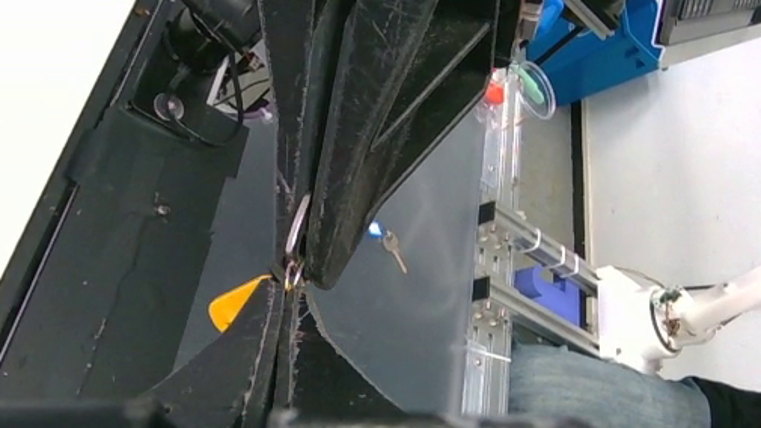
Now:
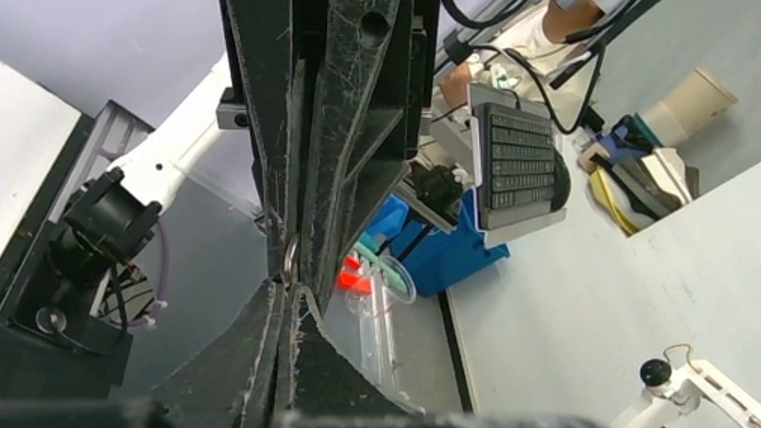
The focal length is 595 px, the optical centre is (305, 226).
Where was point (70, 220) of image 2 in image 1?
[186, 1]
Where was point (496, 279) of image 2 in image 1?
[643, 94]
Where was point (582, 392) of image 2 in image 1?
[712, 227]
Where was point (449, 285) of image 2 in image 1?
[587, 95]
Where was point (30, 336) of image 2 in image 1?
[149, 122]
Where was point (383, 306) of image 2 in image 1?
[514, 118]
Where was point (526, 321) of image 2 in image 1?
[667, 145]
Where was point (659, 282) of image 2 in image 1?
out of view
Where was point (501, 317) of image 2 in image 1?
[638, 136]
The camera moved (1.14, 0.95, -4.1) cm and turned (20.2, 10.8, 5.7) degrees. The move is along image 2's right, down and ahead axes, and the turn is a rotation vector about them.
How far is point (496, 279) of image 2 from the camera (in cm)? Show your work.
In image 1: (643, 94)
Lens distortion: small
Corrected for the turn = (643, 94) rotated by (-20.2, -10.8, -5.7) degrees = (499, 284)
Parallax in y = 284 - 279 = 5 px, too small to triangulate
Depth ≈ 287.6 cm
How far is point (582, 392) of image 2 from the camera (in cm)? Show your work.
In image 1: (712, 227)
Lens distortion: small
Corrected for the turn = (712, 227) rotated by (-20.2, -10.8, -5.7) degrees = (588, 400)
Parallax in y = 400 - 392 = 8 px, too small to triangulate
Depth ≈ 225.6 cm
